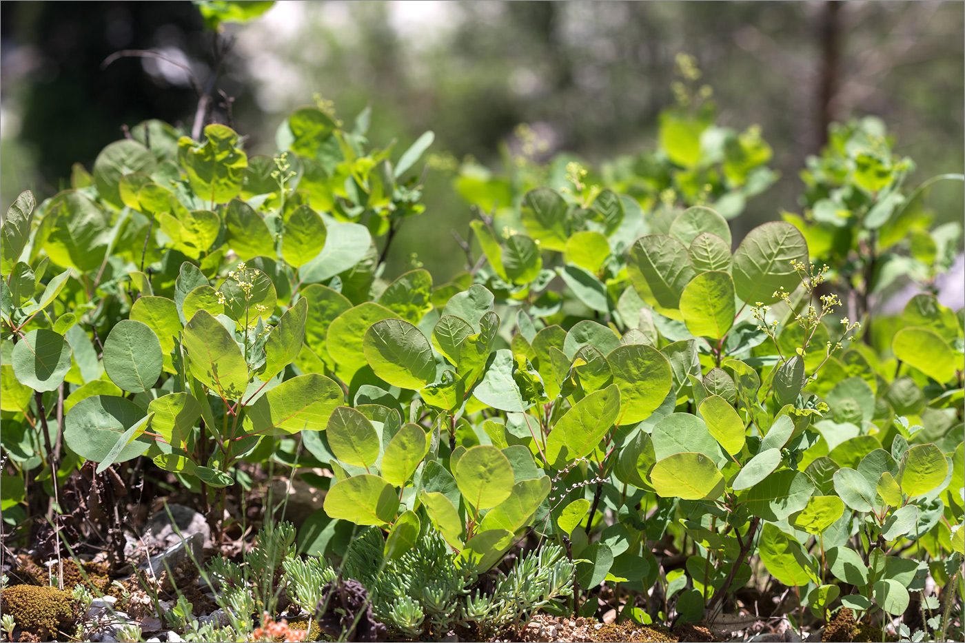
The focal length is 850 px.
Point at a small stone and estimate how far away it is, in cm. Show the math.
Location: (183, 522)
Edges: (147, 530), (207, 522)
Apparent span = √((207 - 147)² + (530 - 522)²) = 61 px
Physical span ≈ 4.0 cm
Depth = focal length × physical span / apparent span = 850 × 4.0 / 61 = 55.7 cm
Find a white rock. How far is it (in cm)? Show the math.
Location: (176, 554)
Edges: (142, 570), (204, 542)
Apparent span = √((204 - 142)² + (570 - 542)²) = 68 px
Physical span ≈ 4.3 cm
Depth = focal length × physical span / apparent span = 850 × 4.3 / 68 = 53.8 cm
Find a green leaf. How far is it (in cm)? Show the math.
Location: (296, 406)
Edges: (246, 421), (342, 393)
Apparent span = √((342 - 246)² + (421 - 393)²) = 100 px
Physical span ≈ 5.6 cm
Depth = focal length × physical span / apparent span = 850 × 5.6 / 100 = 47.6 cm
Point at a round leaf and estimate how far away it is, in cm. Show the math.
Location: (103, 428)
Edges: (64, 426), (151, 440)
Apparent span = √((151 - 64)² + (440 - 426)²) = 88 px
Physical span ≈ 5.0 cm
Depth = focal length × physical span / apparent span = 850 × 5.0 / 88 = 48.3 cm
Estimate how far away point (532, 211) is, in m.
0.65
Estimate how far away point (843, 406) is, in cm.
58.4
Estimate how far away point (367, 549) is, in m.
0.48
